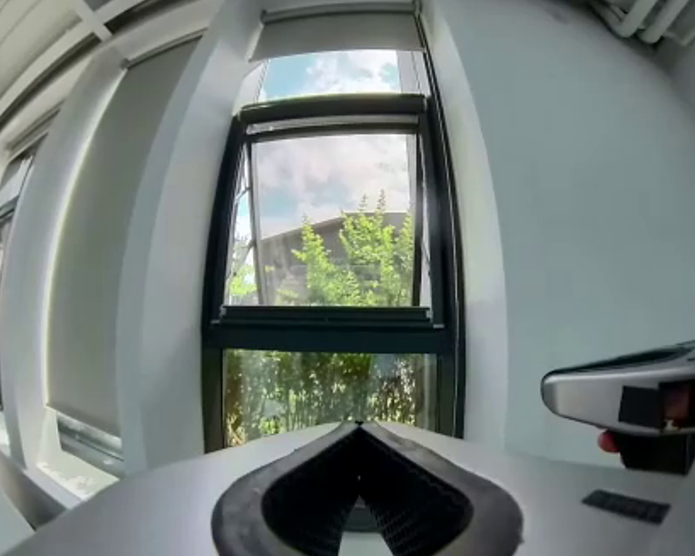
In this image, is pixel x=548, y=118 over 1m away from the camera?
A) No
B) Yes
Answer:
A
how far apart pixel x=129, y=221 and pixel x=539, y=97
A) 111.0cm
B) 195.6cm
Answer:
A
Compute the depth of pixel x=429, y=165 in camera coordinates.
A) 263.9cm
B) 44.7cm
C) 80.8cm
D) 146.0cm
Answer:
C
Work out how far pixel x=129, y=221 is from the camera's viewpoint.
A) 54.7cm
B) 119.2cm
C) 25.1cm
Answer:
A
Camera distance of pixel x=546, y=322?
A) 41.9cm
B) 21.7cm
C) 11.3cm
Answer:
A
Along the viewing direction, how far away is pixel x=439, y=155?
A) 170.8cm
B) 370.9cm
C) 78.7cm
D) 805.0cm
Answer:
C
